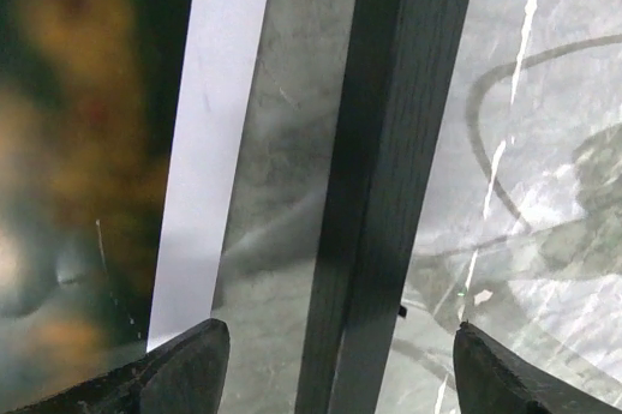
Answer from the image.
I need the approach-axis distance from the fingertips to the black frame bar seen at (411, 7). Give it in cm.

About 4.0cm.

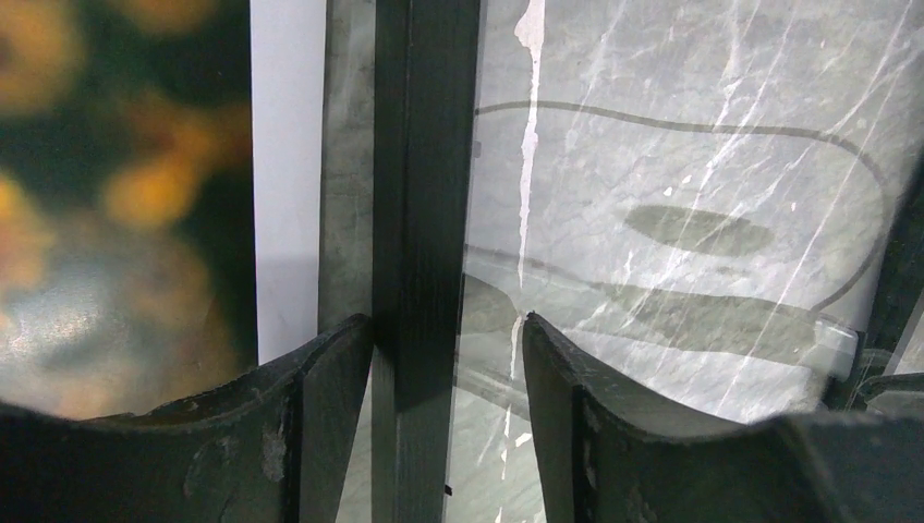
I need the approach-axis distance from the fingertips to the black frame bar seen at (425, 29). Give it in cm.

About 3.8cm.

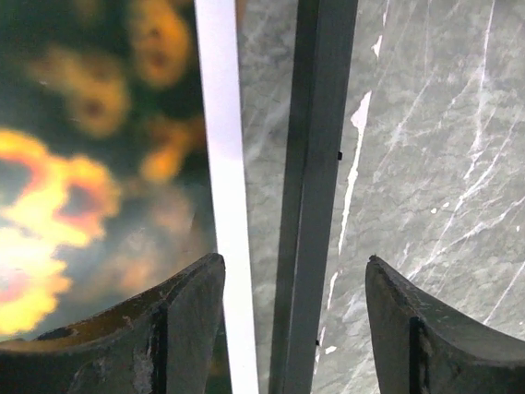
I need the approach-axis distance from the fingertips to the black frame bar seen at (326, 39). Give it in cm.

About 9.8cm.

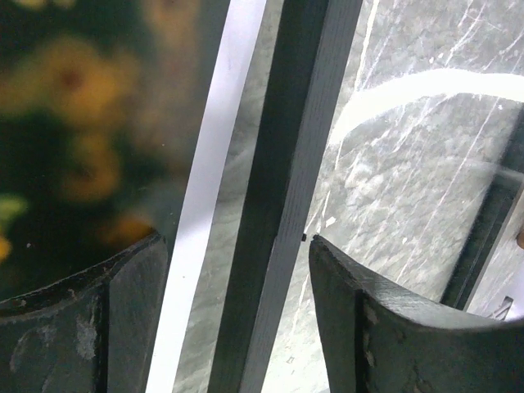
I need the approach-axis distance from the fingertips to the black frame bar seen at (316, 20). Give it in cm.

About 5.9cm.

